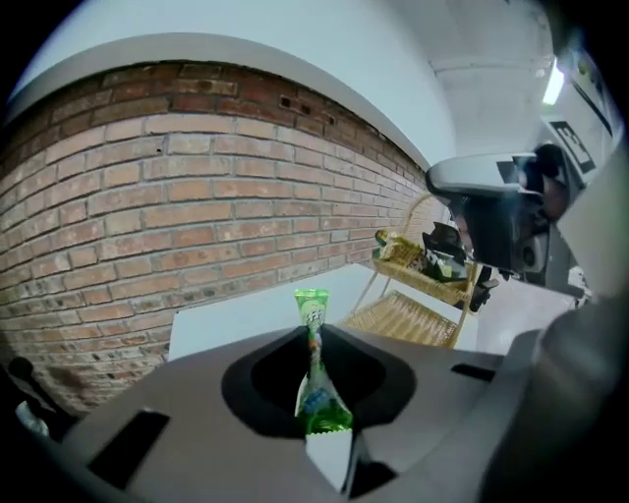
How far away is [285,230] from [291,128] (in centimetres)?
33.4

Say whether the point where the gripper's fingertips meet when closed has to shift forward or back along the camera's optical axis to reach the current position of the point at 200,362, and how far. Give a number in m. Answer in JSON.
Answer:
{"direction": "back", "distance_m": 0.061}

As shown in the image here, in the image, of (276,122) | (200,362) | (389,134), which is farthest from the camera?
(389,134)

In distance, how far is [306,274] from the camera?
59.4 cm

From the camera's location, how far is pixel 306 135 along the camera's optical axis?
41.8cm

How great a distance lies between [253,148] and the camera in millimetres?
346

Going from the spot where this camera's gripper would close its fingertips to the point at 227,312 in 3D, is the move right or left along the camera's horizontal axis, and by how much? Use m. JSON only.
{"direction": "left", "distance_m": 0.252}

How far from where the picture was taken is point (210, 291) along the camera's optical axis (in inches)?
15.30

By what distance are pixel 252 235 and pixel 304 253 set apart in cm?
20.9

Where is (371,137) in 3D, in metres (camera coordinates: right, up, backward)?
(0.293, 0.575, -0.594)

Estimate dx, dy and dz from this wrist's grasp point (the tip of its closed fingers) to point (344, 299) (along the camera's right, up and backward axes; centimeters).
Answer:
(9.9, -10.1, -36.8)

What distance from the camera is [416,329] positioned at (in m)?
0.307

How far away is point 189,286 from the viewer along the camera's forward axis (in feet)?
1.137

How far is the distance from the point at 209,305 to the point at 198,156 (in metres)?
0.417

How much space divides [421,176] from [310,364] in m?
1.600

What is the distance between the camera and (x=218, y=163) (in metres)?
0.310

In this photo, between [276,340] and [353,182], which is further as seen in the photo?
[353,182]

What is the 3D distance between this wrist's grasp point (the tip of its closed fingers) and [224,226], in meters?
0.380

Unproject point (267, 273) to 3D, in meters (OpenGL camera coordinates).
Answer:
(-0.152, -0.070, -0.491)

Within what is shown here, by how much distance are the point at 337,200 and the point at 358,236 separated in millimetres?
234

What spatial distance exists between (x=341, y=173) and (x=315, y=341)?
0.607 meters

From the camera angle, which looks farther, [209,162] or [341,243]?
[341,243]

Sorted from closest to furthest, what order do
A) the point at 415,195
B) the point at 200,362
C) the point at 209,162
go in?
the point at 200,362, the point at 209,162, the point at 415,195

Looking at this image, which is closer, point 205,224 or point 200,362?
point 200,362

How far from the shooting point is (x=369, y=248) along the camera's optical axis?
821 millimetres

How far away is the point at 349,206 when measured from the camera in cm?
63.2

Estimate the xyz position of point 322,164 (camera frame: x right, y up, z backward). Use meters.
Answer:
(0.037, 0.322, -0.491)
